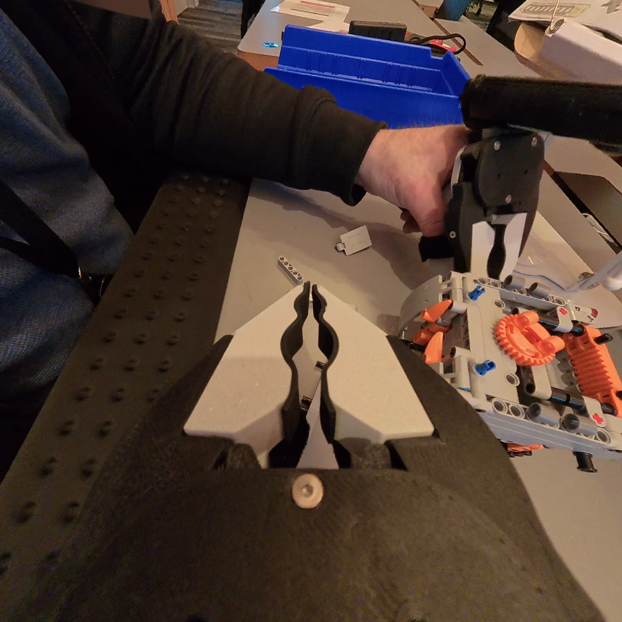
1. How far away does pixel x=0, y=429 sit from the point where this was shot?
17.1 cm.
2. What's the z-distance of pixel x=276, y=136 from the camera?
26.9 cm.
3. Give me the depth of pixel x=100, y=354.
19.4 cm.
